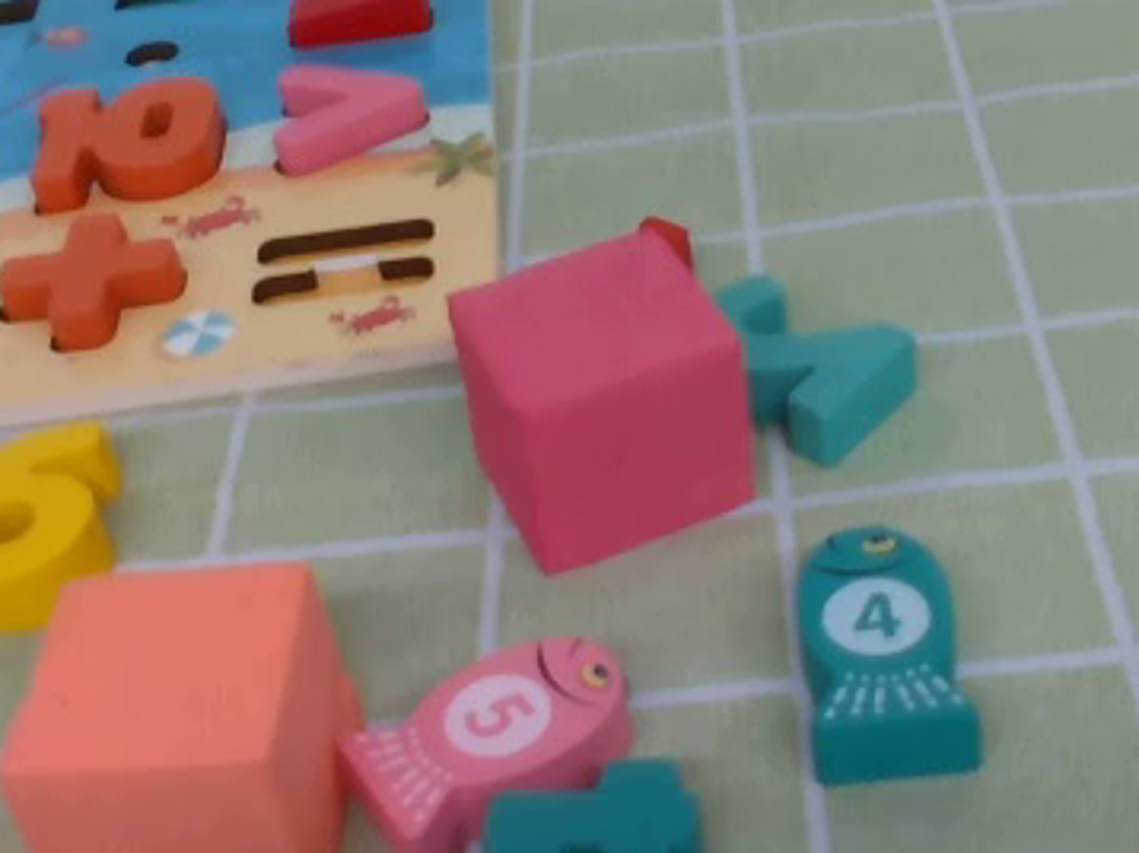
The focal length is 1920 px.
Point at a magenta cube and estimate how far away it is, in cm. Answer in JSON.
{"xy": [599, 351], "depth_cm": 29.8}
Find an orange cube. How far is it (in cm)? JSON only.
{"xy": [167, 778], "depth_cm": 24.9}
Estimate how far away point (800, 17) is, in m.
0.439
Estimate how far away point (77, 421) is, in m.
0.363
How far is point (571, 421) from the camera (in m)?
0.294
